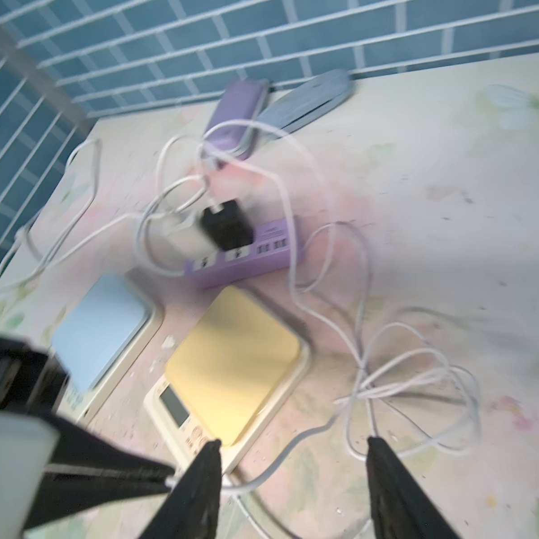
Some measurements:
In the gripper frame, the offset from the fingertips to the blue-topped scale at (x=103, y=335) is 25cm to the left, 16cm down and 27cm forward.
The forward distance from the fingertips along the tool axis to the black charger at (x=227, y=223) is 30cm.
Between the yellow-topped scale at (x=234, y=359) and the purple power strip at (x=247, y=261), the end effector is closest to the yellow-topped scale.
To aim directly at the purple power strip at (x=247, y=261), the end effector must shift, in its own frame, down.
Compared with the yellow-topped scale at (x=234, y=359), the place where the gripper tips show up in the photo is lower.
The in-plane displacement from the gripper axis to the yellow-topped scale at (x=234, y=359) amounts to 6cm to the left and 13cm down.
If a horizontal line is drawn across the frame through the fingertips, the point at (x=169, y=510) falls below it.
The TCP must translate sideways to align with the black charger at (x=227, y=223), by 7cm to the left.
